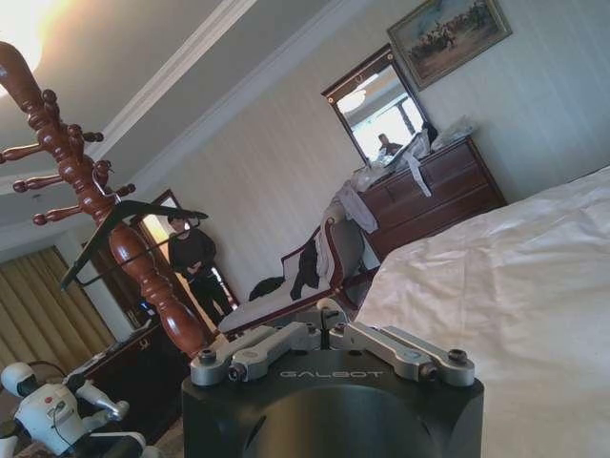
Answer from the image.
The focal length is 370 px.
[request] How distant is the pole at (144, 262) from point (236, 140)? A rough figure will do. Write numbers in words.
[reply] Three hundred forty-three centimetres.
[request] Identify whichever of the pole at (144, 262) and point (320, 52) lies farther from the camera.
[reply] Point (320, 52).
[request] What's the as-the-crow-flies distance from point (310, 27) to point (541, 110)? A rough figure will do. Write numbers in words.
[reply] Two hundred fifteen centimetres.
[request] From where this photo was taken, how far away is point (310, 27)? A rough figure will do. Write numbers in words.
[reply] Three hundred fifty centimetres.
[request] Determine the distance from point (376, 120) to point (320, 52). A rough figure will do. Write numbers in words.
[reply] Eighty-five centimetres.
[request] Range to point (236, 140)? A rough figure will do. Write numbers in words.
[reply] Four hundred nineteen centimetres.
